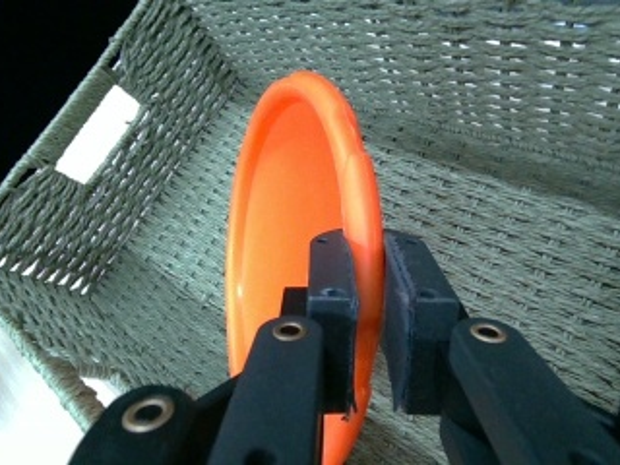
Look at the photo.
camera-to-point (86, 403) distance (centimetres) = 19
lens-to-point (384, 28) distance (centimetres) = 24
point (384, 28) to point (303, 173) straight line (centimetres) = 11
